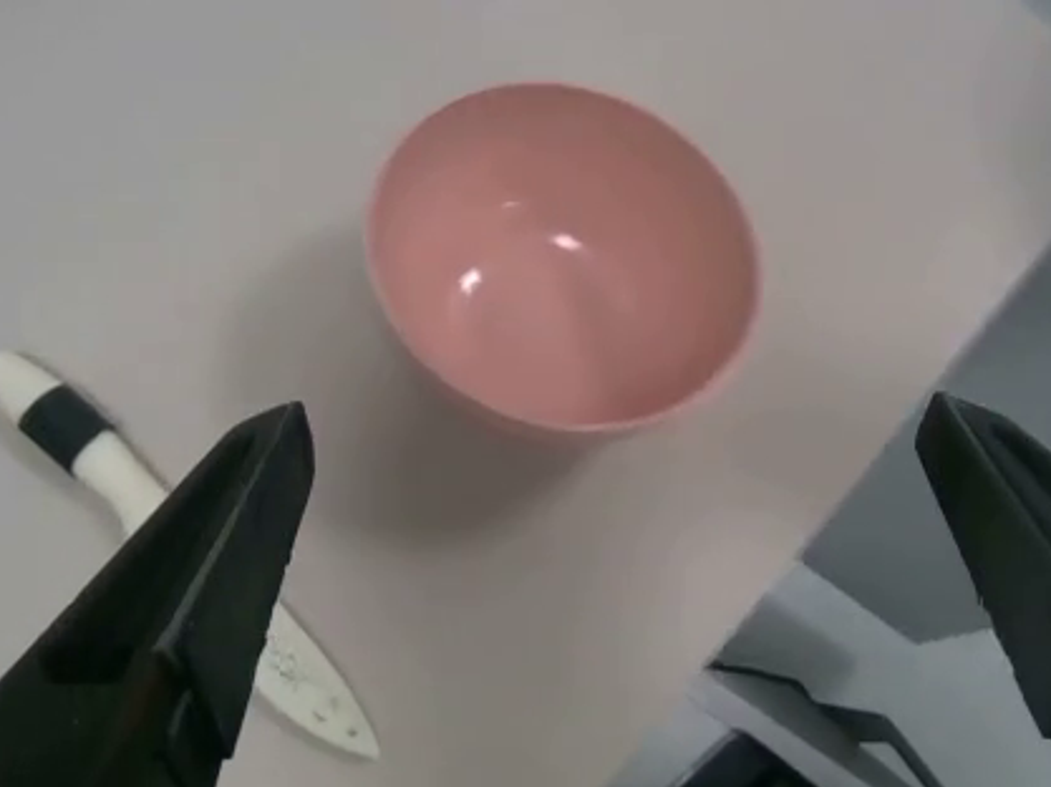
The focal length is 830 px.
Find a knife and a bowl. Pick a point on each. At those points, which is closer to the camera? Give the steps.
Knife: at (303, 682), depth ≈ 29.0 cm
Bowl: at (563, 253), depth ≈ 36.9 cm
Depths: 29.0 < 36.9
Answer: knife
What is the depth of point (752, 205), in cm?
43.2
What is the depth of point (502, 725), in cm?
30.6
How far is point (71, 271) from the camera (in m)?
0.340
